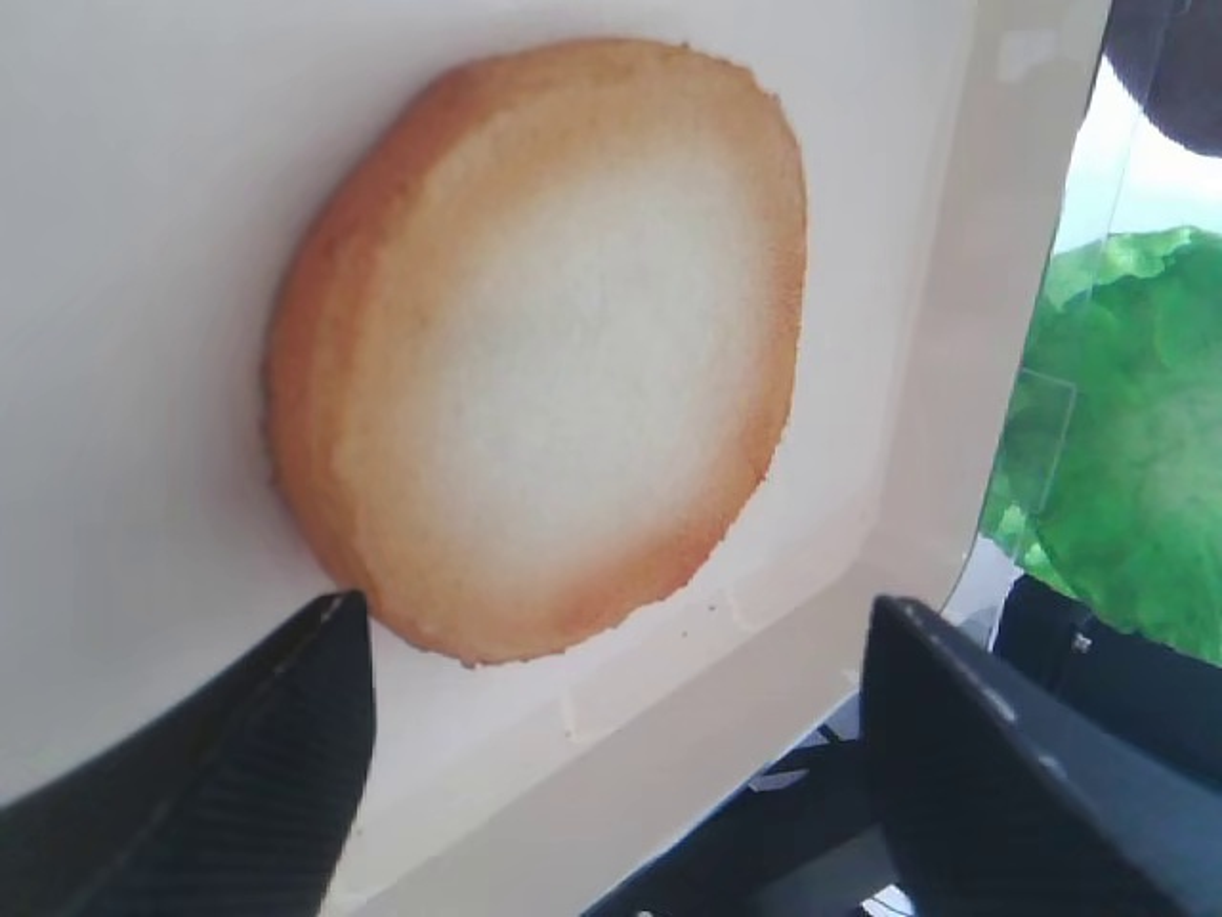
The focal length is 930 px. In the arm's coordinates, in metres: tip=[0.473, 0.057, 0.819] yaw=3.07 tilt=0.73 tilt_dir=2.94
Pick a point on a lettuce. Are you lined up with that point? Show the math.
Lettuce: at (1104, 488)
Where the gripper would land if lowered straight down: (503, 548)
Gap right in the image ≈ 0.194 m
Gap up in the image ≈ -0.059 m (as if seen from straight overhead; perspective puts the point's pixel above the landing spot)
Image right, in the arm's axes = (cos(yaw), sin(yaw)) = (cos(3.07), sin(3.07)) = (-0.997, 0.072)
Image up, in the arm's axes = (-sin(yaw), cos(yaw)) = (-0.072, -0.997)
Move = gap right · image right + gap up · image up = 0.194 · (-0.997, 0.072) + (-0.059) · (-0.072, -0.997) = (-0.189, 0.073) m
New position = tip + move = (0.473, 0.057) + (-0.189, 0.073) = (0.284, 0.130) m
Length of the move = √((-0.189)² + 0.073²) = 0.203 m
Lined up (within 0.02 m)? 0.203 ≥ 0.02, so no
